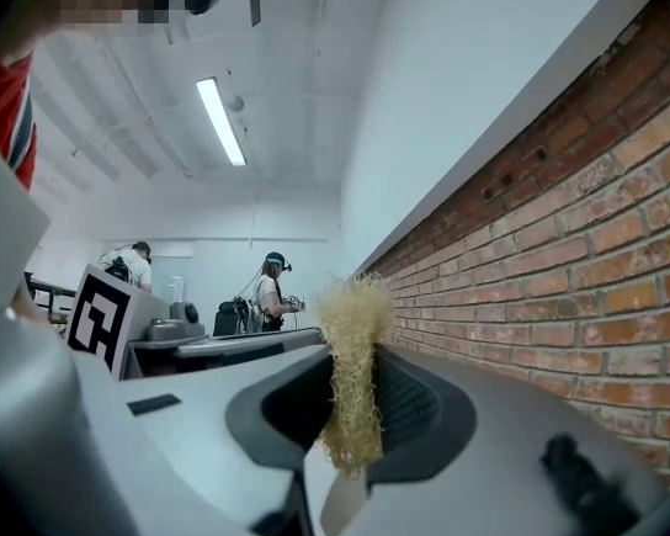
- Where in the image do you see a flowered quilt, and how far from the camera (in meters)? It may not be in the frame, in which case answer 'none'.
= none
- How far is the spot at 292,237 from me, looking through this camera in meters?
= 2.90
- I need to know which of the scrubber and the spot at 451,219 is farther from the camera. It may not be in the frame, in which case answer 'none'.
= spot at 451,219
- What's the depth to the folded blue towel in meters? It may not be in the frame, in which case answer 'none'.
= none
